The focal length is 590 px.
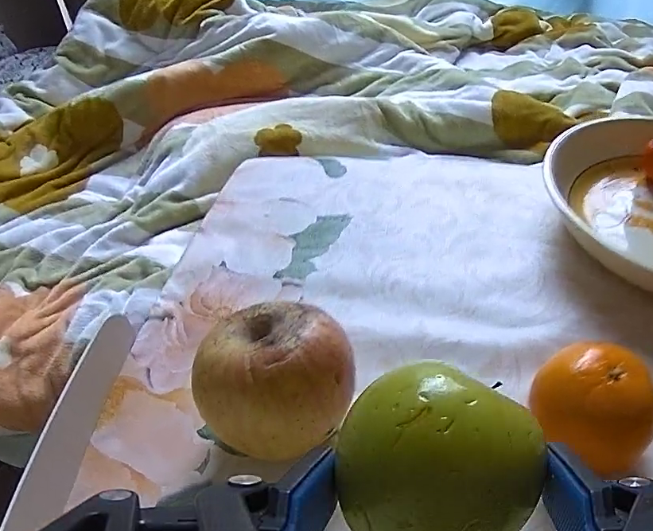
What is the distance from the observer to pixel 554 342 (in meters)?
0.285

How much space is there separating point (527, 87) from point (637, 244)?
660 mm

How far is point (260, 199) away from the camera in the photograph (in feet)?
1.370

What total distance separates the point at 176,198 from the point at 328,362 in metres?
0.574

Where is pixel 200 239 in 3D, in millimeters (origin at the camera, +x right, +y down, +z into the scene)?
(-84, -18, 386)

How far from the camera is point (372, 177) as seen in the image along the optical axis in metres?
0.421

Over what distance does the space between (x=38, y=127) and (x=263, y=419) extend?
2.861ft

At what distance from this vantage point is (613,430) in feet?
0.671

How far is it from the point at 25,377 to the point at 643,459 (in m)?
0.616

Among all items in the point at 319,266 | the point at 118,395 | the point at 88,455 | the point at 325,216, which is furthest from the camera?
the point at 325,216

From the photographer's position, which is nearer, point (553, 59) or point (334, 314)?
point (334, 314)

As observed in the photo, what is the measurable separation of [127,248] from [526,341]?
558mm

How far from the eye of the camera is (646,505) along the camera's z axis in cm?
8.3

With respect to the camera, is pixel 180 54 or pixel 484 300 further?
pixel 180 54

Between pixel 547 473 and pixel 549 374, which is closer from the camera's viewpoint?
pixel 547 473

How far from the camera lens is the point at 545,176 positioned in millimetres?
341

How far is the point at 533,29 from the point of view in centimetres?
107.8

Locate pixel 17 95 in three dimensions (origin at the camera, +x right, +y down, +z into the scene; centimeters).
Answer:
(-58.0, -31.8, 96.2)

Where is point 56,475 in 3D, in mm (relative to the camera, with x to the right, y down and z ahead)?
(-129, 92, 244)

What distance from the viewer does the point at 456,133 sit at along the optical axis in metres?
0.774

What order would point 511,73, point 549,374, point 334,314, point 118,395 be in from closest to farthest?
point 549,374
point 118,395
point 334,314
point 511,73

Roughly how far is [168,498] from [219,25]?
886 mm

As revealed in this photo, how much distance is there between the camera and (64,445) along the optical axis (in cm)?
25.2
